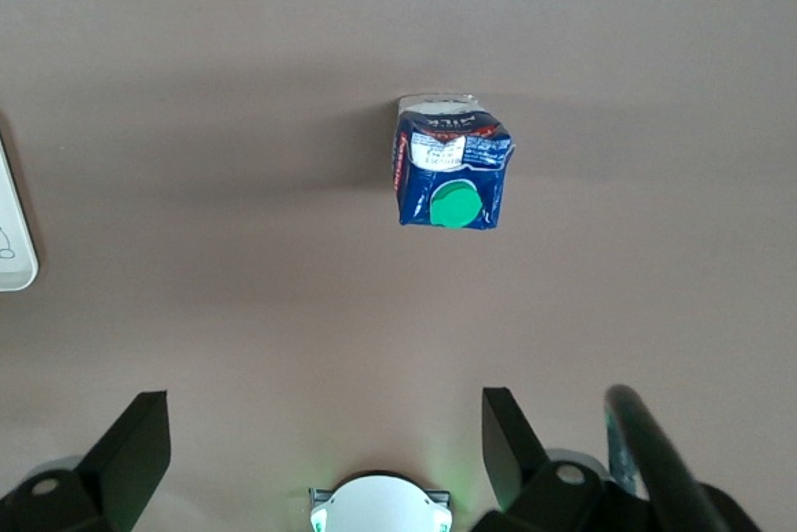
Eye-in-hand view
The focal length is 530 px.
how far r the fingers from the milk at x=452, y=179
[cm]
20.4

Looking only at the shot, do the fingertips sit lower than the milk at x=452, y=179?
yes

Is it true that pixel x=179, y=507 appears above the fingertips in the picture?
no

